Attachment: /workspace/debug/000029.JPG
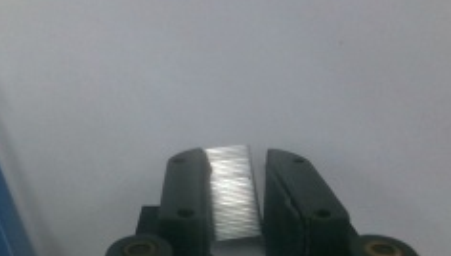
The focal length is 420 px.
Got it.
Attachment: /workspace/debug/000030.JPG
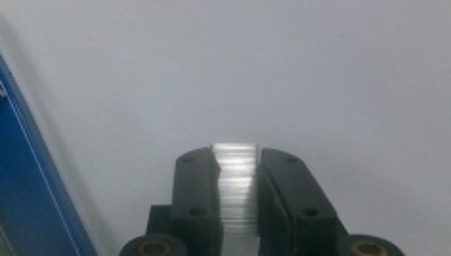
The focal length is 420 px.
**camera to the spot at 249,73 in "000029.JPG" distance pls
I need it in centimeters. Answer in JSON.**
{"value_cm": 12.3}

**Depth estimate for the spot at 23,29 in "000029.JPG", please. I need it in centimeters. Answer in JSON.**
{"value_cm": 12.5}

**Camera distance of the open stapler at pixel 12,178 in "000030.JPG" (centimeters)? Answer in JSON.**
{"value_cm": 11.4}

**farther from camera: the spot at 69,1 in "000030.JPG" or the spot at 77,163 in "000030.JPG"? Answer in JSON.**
{"value": "spot at 69,1 in \"000030.JPG\""}

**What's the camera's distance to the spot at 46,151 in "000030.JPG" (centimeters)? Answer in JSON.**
{"value_cm": 12.5}

